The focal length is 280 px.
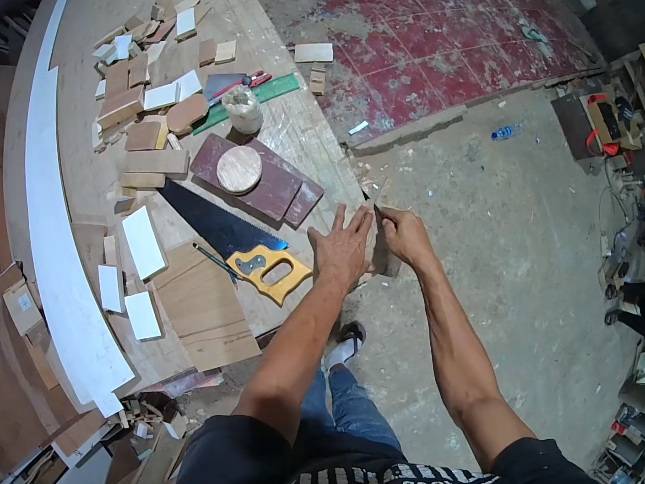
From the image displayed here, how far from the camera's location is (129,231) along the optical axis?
52.9 centimetres

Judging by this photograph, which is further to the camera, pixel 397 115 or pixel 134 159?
pixel 397 115

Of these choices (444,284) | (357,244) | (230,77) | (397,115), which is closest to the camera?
(444,284)

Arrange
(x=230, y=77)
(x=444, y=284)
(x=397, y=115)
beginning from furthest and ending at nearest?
(x=397, y=115) → (x=230, y=77) → (x=444, y=284)

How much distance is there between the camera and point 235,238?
55.6cm

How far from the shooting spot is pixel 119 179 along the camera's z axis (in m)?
0.537

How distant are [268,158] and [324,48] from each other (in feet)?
3.174

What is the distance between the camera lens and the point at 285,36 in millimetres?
1153

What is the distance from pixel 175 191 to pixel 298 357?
0.460 m

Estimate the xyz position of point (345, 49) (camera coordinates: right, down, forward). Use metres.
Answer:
(0.089, -0.951, 1.154)

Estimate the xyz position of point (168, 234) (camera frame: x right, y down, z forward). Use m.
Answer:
(-0.338, -0.019, 0.552)

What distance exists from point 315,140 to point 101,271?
0.584m

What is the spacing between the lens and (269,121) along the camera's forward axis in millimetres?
564

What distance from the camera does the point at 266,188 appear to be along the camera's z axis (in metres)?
0.526

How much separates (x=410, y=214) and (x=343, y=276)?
159 millimetres

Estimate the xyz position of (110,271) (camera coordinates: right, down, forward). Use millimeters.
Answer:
(-486, 60, 506)

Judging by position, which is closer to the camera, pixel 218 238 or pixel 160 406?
pixel 218 238

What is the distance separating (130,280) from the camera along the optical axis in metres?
0.544

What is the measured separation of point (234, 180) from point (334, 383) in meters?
0.845

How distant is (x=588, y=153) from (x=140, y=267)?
2371mm

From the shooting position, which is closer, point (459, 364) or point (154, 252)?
point (459, 364)

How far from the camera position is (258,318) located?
56.8cm

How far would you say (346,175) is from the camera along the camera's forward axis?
575mm
